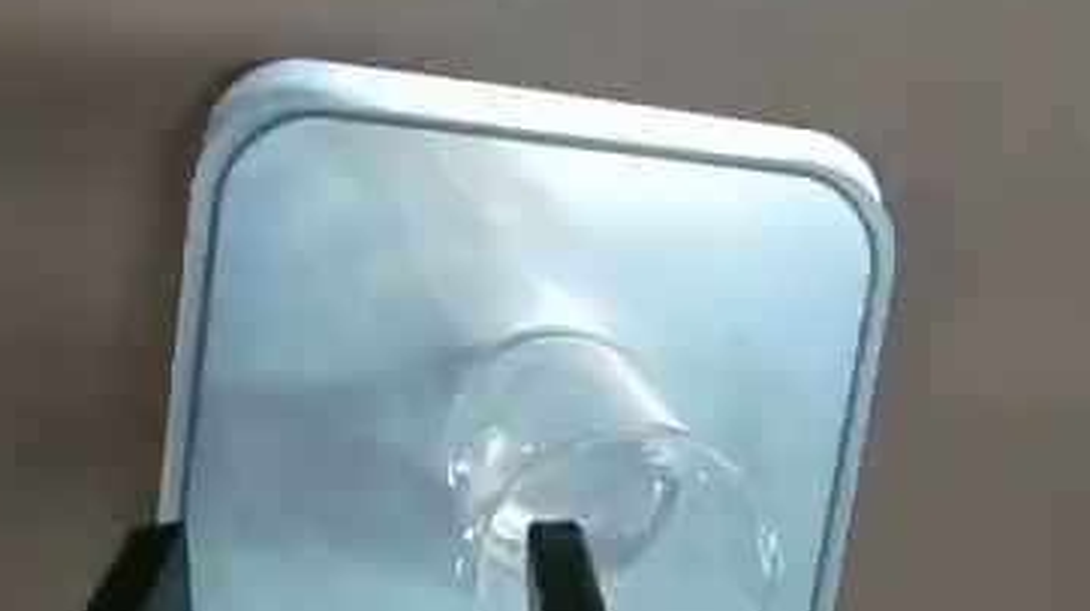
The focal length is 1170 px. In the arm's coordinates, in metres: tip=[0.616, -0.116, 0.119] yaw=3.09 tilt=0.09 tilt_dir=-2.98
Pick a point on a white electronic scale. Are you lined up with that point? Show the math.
White electronic scale: at (251, 422)
Spot straight below the gripper: (351, 397)
Error right in the image ≈ -0.020 m
Error up in the image ≈ -0.005 m
Image right, in the arm's axes = (cos(yaw), sin(yaw)) = (cos(3.09), sin(3.09)) = (-0.999, 0.052)
Image up, in the arm's axes = (-sin(yaw), cos(yaw)) = (-0.052, -0.999)
Move = error right × image right + error up × image up = -0.020 × (-0.999, 0.052) + (-0.005) × (-0.052, -0.999) = (0.020, 0.004) m
Goal = tip + move = (0.616, -0.116) + (0.020, 0.004) = (0.636, -0.112) m
Length of the move = √(0.020² + 0.004²) = 0.02040 m
Lined up (within 0.02 m)? 0.02040 ≥ 0.02, so no
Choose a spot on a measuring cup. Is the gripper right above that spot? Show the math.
Measuring cup: at (621, 486)
Spot straight below the gripper: (351, 397)
Error right in the image ≈ 0.048 m
Error up in the image ≈ -0.009 m
Image right, in the arm's axes = (cos(yaw), sin(yaw)) = (cos(3.09), sin(3.09)) = (-0.999, 0.052)
Image up, in the arm's axes = (-sin(yaw), cos(yaw)) = (-0.052, -0.999)
Move = error right × image right + error up × image up = 0.048 × (-0.999, 0.052) + (-0.009) × (-0.052, -0.999) = (-0.047, 0.011) m
Goal = tip + move = (0.616, -0.116) + (-0.047, 0.011) = (0.569, -0.105) m
Length of the move = √((-0.047)² + 0.011²) = 0.048 m
Lined up (within 0.02 m)? 0.048 ≥ 0.02, so no
